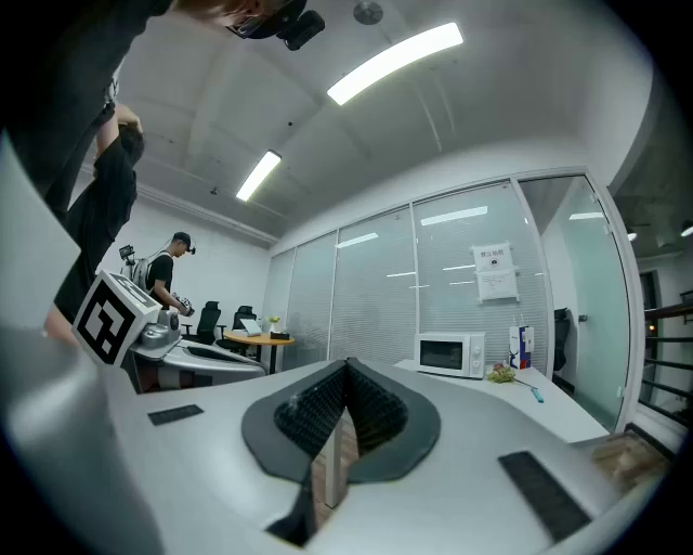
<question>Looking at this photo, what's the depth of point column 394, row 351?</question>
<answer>I'd say 1.42 m.</answer>
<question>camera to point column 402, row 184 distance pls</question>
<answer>1.80 m or so.</answer>
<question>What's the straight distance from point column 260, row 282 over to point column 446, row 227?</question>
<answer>3.68 m or so.</answer>
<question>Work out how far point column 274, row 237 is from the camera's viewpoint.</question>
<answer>Looks like 3.52 m.</answer>
